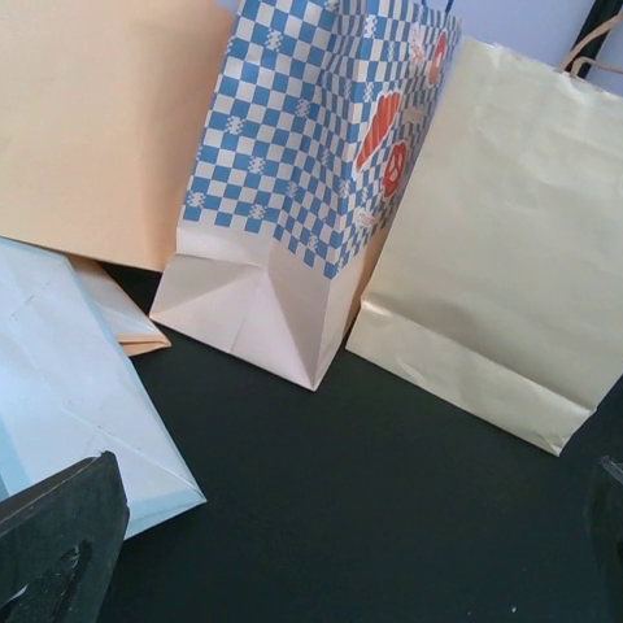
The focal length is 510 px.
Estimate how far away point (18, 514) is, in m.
0.070
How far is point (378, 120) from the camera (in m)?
0.335
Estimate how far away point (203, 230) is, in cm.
37.7
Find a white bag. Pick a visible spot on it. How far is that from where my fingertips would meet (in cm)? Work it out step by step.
Where the fingertips would meet: at (357, 490), depth ≈ 9.6 cm
White bag: at (566, 208), depth ≈ 34.8 cm
Ahead = object depth - fingertip depth = 34.8 - 9.6 = 25.2 cm
Right of the fingertips ≈ 14.5 cm
Down from the fingertips ≈ -10.6 cm
Distance = √(ahead² + right² + down²) = √(25.2² + 14.5² + (-10.6)²) = 30.9 cm
